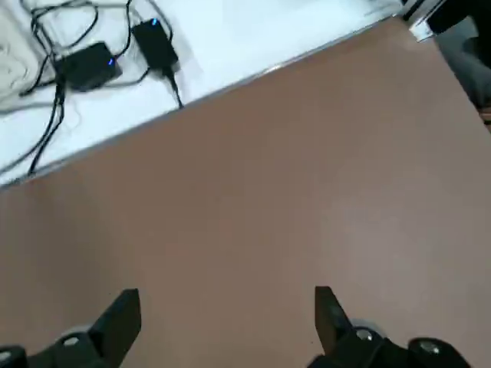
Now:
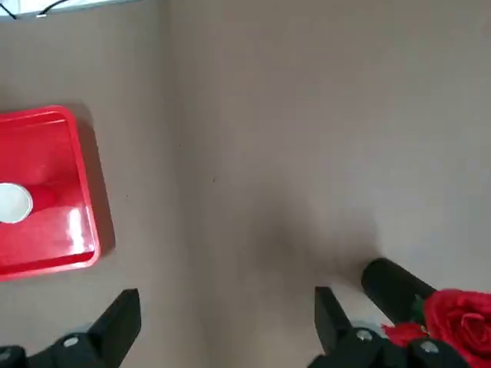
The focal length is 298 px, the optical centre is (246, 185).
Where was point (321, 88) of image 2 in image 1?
[264, 218]
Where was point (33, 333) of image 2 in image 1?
out of view
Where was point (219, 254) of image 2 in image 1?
out of view
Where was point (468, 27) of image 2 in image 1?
[400, 102]
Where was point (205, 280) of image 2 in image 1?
out of view
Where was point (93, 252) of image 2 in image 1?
out of view
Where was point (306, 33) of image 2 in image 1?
[225, 160]
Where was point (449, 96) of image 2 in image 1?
[413, 179]
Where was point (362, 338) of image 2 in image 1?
on the gripper
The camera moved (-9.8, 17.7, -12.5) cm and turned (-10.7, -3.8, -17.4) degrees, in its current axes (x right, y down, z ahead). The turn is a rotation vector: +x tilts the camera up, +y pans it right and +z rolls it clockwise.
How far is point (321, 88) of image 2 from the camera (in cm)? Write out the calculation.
Same point in image 1: (264, 218)
Lens distortion: small
Without the rotation = (264, 218) rotated by (10.7, 3.8, 17.4) degrees = (281, 170)
Parallax in y = 170 - 88 = 82 px
Pixels from centre = 170 - 185 = -15 px
Depth = (focal length * move down - pixels from centre * move ahead) / parallax = (298 * 17.7 - (-15) * (-12.5)) / 82 = (5274.6 - 187.5) / 82 = 5087.1 / 82 = 62.0 cm
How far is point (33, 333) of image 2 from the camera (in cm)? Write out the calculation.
Same point in image 1: out of view, so can't triangulate
Depth by eye ~ 65.3 cm
